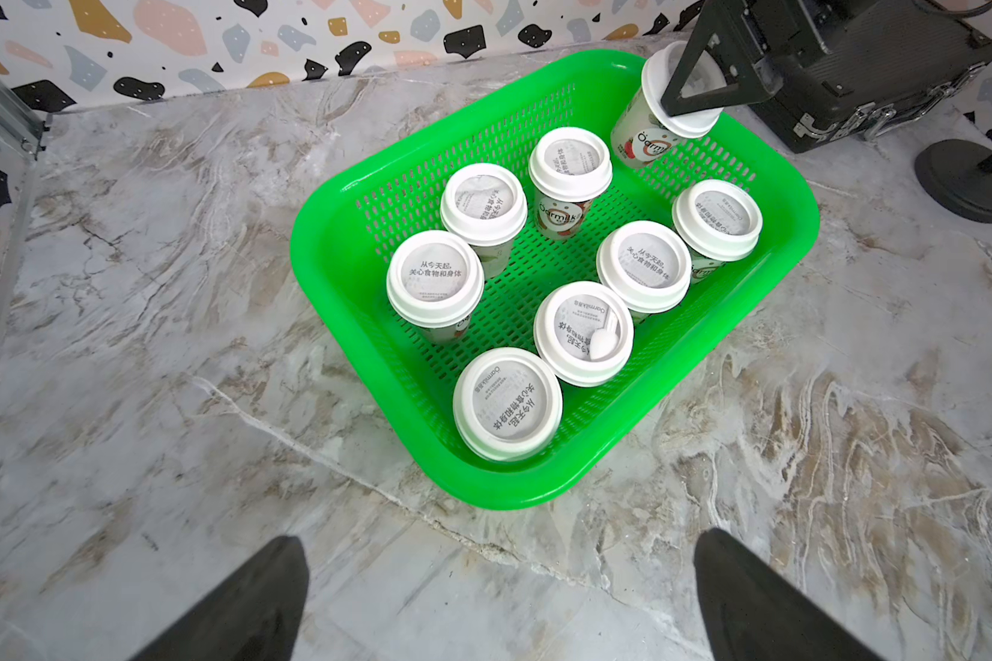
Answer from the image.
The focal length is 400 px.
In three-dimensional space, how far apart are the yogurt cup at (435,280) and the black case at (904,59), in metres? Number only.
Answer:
0.614
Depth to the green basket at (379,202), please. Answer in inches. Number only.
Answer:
13.1
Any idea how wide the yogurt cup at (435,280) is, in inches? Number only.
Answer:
2.7
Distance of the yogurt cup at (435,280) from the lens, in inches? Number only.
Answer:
11.8
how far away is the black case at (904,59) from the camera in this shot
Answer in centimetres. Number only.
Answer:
47.7
